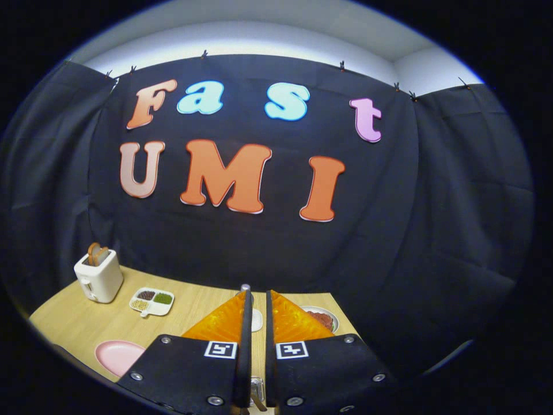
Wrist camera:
### Estimate depth: point <386, 163>.
76.3cm

### How much distance separates the camera from point <314, 242>?
79.9cm

### Less than 40cm from the camera: is that where point <390, 129> is? Write 1 for yes and 0 for no.
0

### So how far is point <390, 129> from point <226, 195>?
86.3cm

### Depth estimate for point <389, 190>, please.
78.7cm

### Is point <127, 287> nearer the camera than point <175, 266>, or is it the reverse?
point <127, 287>

### Is point <226, 195> less than 40cm away from where the picture was taken? Write 1 for yes and 0 for no.
0

